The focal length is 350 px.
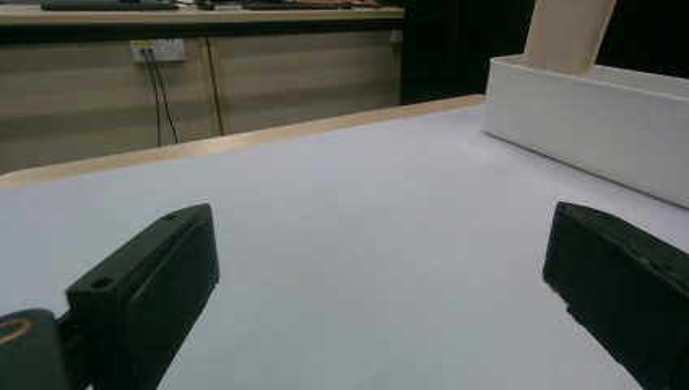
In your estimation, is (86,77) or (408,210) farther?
(86,77)

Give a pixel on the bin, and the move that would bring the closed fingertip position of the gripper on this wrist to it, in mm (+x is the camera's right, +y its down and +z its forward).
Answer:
[593,122], offset (246, -82, 245)

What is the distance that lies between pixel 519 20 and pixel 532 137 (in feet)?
3.212

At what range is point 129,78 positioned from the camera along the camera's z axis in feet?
4.000

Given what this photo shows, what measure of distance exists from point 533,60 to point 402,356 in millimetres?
409

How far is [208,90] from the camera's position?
4.579ft

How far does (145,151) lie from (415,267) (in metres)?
0.383

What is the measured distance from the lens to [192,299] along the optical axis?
7.9cm

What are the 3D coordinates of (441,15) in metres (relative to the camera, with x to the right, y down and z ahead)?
(0.370, -0.693, 1.350)

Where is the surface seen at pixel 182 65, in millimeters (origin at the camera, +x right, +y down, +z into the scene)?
(-602, -482, 1303)

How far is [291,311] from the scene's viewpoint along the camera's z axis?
0.217 m

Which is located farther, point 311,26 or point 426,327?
point 311,26

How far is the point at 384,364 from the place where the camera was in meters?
0.188

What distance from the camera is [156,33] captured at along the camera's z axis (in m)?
0.922

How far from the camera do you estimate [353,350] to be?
19.5 cm

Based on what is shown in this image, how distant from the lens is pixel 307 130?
0.530 m

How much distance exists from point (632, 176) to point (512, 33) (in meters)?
1.055

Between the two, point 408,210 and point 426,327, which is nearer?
point 426,327
